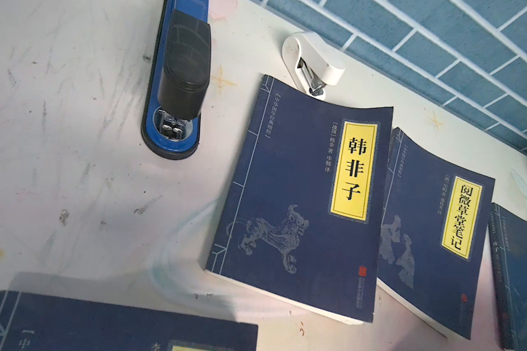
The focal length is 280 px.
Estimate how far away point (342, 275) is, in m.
0.21
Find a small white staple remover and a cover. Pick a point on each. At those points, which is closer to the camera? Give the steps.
Small white staple remover: at (312, 59), depth ≈ 26.1 cm
Cover: at (295, 245), depth ≈ 21.4 cm
Comparison: 21.4 < 26.1
Closer to the camera: cover
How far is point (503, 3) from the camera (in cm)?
31.6
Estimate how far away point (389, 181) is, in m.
0.29
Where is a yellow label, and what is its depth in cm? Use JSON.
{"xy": [465, 195], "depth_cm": 31.2}
